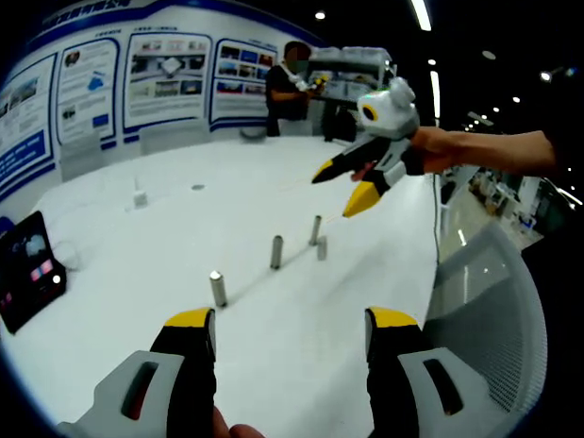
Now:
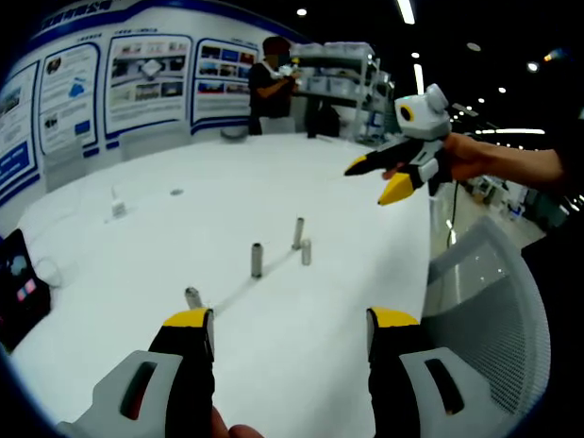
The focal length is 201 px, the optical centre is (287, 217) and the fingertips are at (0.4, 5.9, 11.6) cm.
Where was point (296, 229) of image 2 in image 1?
[314, 226]
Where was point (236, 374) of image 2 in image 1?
[245, 366]
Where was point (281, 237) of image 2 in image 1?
[298, 232]
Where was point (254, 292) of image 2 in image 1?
[271, 282]
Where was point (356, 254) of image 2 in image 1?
[369, 252]
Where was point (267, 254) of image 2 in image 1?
[286, 247]
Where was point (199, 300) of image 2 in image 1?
[222, 284]
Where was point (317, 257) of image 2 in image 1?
[333, 253]
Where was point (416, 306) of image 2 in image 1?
[422, 307]
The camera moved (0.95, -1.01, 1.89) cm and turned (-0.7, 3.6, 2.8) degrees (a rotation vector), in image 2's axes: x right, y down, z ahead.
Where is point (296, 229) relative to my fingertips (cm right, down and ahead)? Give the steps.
Match in image 1: (314, 226)
Lens distortion: small
Corrected for the turn = (314, 226) rotated by (0.7, -3.6, -2.8) degrees = (302, 222)
Disparity in y = 222 - 229 = -7 px, too small to triangulate
Depth ≈ 32.0 cm
Right of the camera = (x - centre x) × depth / focal length = (296 - 287) × 32.0 / 201 = 1.4 cm
Down from the camera = (y - centre y) × depth / focal length = (229 - 217) × 32.0 / 201 = 1.9 cm
Offset = (right, down, depth) - fingertips = (1.4, 1.9, 32.0) - (0.4, 5.9, 11.6) = (1.0, -4.0, 20.4) cm
Between the fingers? no
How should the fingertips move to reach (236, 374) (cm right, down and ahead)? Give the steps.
Match in image 1: (245, 366)
Lens distortion: too large to triangulate
Depth ≈ 15.3 cm
Right of the camera ≈ -5.2 cm
Down from the camera ≈ 16.0 cm
Offset = (right, down, depth) - fingertips = (-5.2, 16.0, 15.3) - (0.4, 5.9, 11.6) = (-5.6, 10.1, 3.7) cm
Between the fingers? no
